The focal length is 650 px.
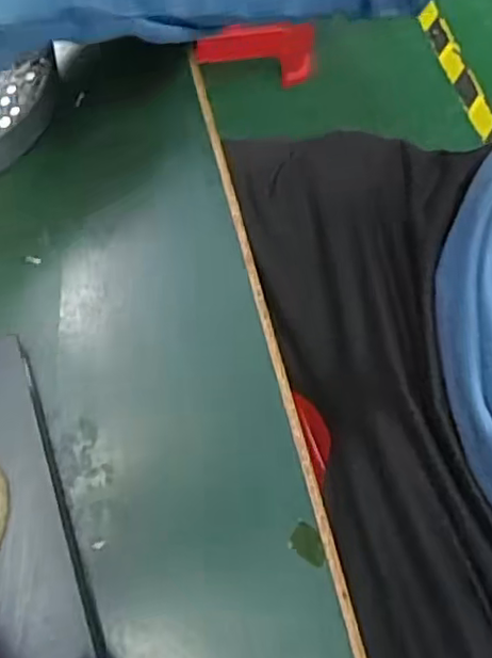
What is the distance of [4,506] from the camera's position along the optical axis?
0.658 feet

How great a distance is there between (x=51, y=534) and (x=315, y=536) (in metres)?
0.09

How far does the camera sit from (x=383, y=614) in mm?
406

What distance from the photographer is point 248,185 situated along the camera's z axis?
0.50 m

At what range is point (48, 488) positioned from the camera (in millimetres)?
214

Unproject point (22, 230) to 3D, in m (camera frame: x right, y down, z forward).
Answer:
(-0.101, -0.045, 0.282)

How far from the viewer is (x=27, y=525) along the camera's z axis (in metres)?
0.21

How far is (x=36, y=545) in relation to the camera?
205mm

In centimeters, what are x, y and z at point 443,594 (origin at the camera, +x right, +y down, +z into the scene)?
(10.7, 14.4, 41.3)

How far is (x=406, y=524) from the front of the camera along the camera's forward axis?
1.421 ft

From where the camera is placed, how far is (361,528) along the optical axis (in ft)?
1.41

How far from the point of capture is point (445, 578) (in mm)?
418

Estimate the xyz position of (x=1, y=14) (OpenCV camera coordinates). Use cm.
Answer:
(-7.6, -9.8, 18.4)

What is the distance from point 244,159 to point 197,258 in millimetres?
94
